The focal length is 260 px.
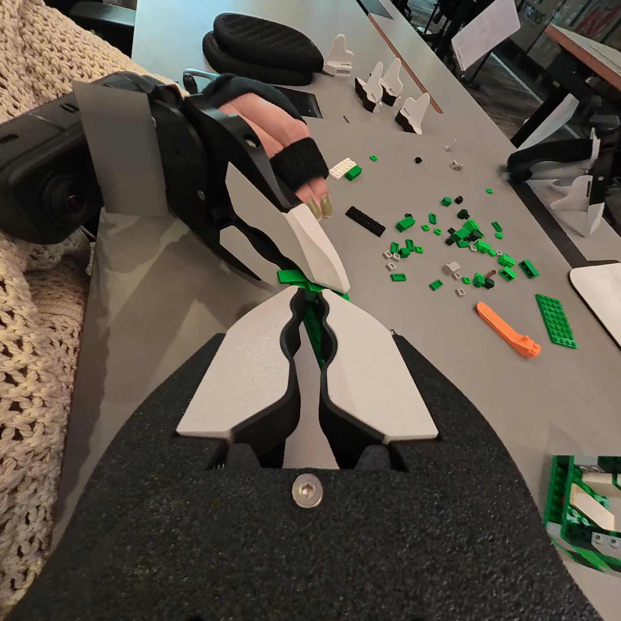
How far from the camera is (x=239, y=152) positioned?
0.126 metres

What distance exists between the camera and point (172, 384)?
75 mm

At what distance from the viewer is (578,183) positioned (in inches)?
15.55

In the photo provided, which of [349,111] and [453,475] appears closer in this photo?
[453,475]

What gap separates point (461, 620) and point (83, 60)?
36.4 centimetres

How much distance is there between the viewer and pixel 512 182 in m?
0.445

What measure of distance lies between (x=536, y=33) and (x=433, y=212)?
5.410 metres

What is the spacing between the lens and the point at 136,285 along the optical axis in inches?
7.98

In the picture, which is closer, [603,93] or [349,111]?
[349,111]

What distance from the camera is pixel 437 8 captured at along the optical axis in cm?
278.5

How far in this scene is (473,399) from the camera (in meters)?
0.232

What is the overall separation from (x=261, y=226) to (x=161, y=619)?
0.470ft

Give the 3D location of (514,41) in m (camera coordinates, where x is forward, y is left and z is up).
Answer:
(3.630, -2.846, 3.743)

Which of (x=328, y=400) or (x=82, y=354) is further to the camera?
(x=82, y=354)

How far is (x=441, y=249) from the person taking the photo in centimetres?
31.6

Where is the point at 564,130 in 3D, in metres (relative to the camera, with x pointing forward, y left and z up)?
(2.699, -2.632, 1.868)

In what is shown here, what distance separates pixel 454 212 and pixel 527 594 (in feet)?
1.324
